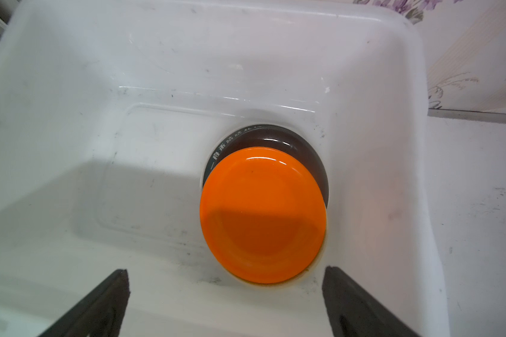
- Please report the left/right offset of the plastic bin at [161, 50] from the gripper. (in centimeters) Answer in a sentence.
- The horizontal offset in the image from the tool tip to the plastic bin at [161, 50] is 8.6 centimeters to the left.
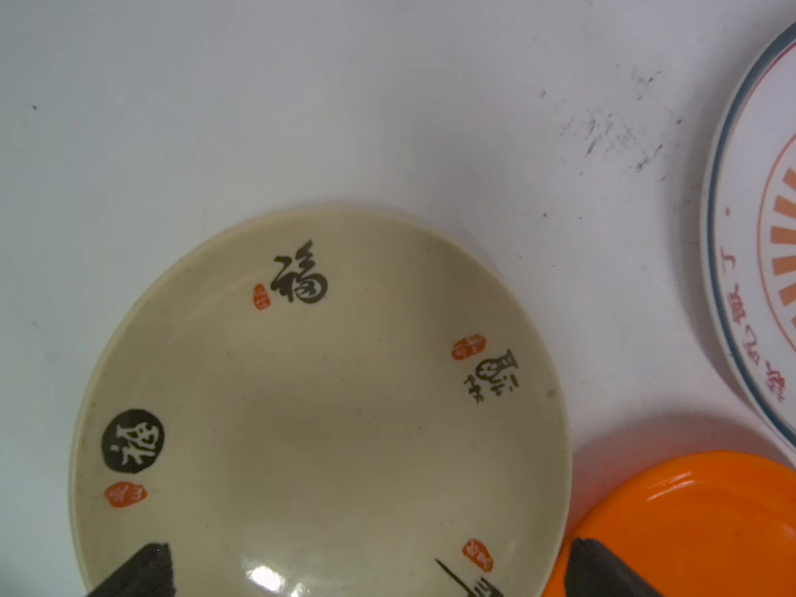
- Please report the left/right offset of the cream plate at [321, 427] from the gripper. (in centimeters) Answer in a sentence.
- The horizontal offset in the image from the tool tip to the cream plate at [321, 427] is 1.6 centimeters to the left.
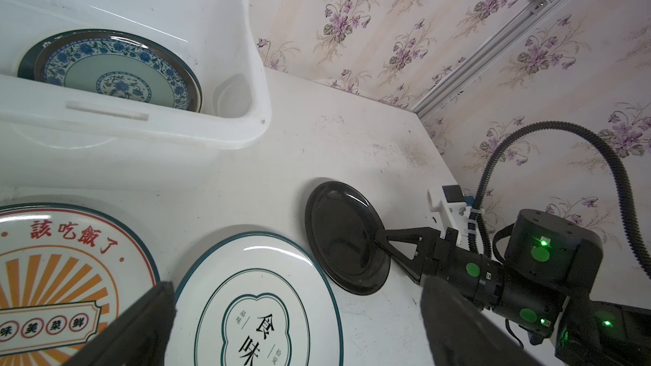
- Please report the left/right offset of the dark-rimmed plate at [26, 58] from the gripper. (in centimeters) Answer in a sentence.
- The horizontal offset in the image from the tool tip to the dark-rimmed plate at [26, 58] is 27.9 centimeters to the left.
